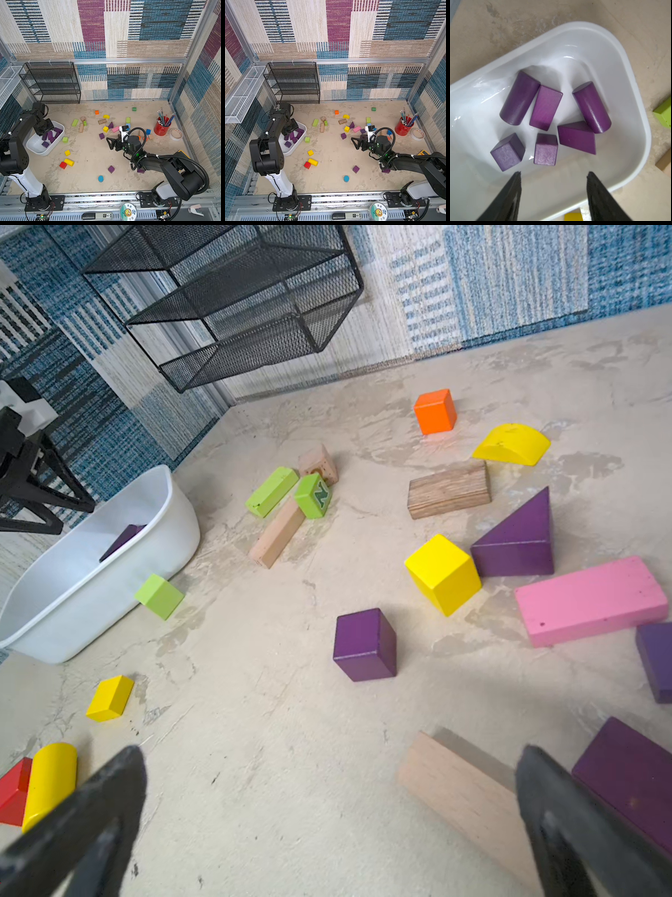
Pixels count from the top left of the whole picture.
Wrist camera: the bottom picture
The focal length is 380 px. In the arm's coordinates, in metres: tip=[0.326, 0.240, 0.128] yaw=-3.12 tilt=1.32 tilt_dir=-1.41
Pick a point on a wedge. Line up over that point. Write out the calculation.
Wedge: at (515, 543)
Going straight down, the gripper lands at: (453, 868)
Error right in the image ≈ 0.073 m
Error up in the image ≈ 0.127 m
Image right, in the arm's axes = (cos(yaw), sin(yaw)) = (cos(-3.12), sin(-3.12)) = (-1.000, -0.022)
Image up, in the arm's axes = (-sin(yaw), cos(yaw)) = (0.022, -1.000)
Move = error right × image right + error up × image up = 0.073 × (-1.000, -0.022) + 0.127 × (0.022, -1.000) = (-0.070, -0.129) m
Target = tip + move = (0.326, 0.240) + (-0.070, -0.129) = (0.256, 0.111) m
Length of the move = √((-0.070)² + (-0.129)²) = 0.147 m
Lined up before moving (within 0.02 m)? 0.147 ≥ 0.02, so no
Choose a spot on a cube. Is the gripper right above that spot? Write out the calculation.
Cube: at (366, 643)
Going straight down, the gripper lands at: (453, 868)
Error right in the image ≈ -0.021 m
Error up in the image ≈ 0.093 m
Image right, in the arm's axes = (cos(yaw), sin(yaw)) = (cos(-3.12), sin(-3.12)) = (-1.000, -0.022)
Image up, in the arm's axes = (-sin(yaw), cos(yaw)) = (0.022, -1.000)
Move = error right × image right + error up × image up = -0.021 × (-1.000, -0.022) + 0.093 × (0.022, -1.000) = (0.023, -0.093) m
Target = tip + move = (0.326, 0.240) + (0.023, -0.093) = (0.349, 0.147) m
Length of the move = √(0.023² + (-0.093)²) = 0.096 m
Lined up (within 0.02 m)? 0.096 ≥ 0.02, so no
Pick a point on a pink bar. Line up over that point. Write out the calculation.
Pink bar: at (589, 601)
Going straight down, the gripper lands at: (453, 868)
Error right in the image ≈ 0.094 m
Error up in the image ≈ 0.091 m
Image right, in the arm's axes = (cos(yaw), sin(yaw)) = (cos(-3.12), sin(-3.12)) = (-1.000, -0.022)
Image up, in the arm's axes = (-sin(yaw), cos(yaw)) = (0.022, -1.000)
Move = error right × image right + error up × image up = 0.094 × (-1.000, -0.022) + 0.091 × (0.022, -1.000) = (-0.092, -0.093) m
Target = tip + move = (0.326, 0.240) + (-0.092, -0.093) = (0.234, 0.147) m
Length of the move = √((-0.092)² + (-0.093)²) = 0.131 m
Lined up before moving (within 0.02 m)? 0.131 ≥ 0.02, so no
